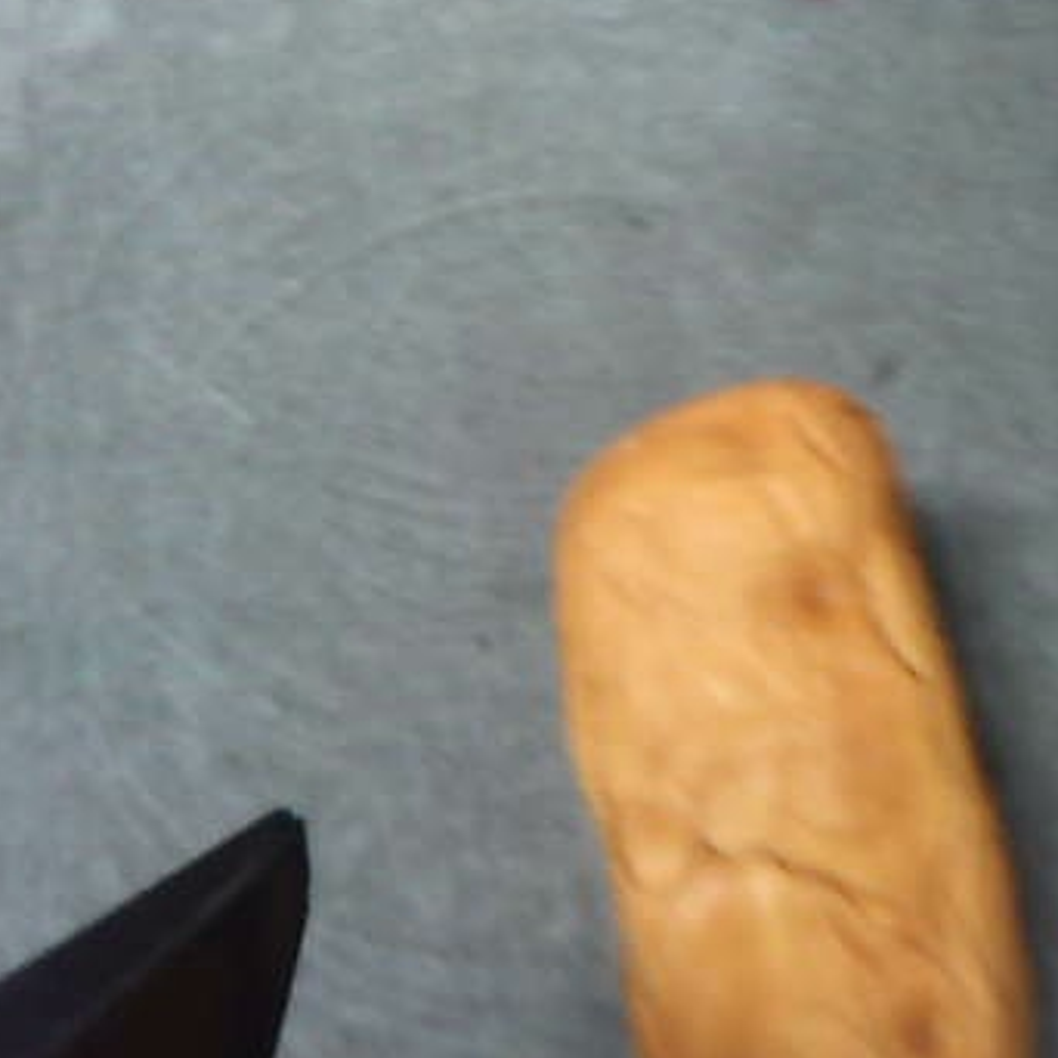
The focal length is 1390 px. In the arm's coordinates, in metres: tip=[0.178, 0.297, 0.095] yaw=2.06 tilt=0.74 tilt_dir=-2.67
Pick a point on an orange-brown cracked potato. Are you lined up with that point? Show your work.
Orange-brown cracked potato: pixel (830, 985)
Spot straight below the gripper: (695, 888)
Error right in the picture ≈ 0.015 m
Error up in the picture ≈ -0.009 m
Picture right, in the arm's axes = (cos(yaw), sin(yaw)) = (cos(2.06), sin(2.06)) = (-0.470, 0.883)
Picture up, in the arm's axes = (-sin(yaw), cos(yaw)) = (-0.883, -0.470)
Move = error right · picture right + error up · picture up = 0.015 · (-0.470, 0.883) + (-0.009) · (-0.883, -0.470) = (0.001, 0.017) m
New position = tip + move = (0.178, 0.297) + (0.001, 0.017) = (0.179, 0.314) m
Distance to move = √(0.001² + 0.017²) = 0.017 m
Lined up (within 0.02 m)? 0.017 < 0.02, so yes
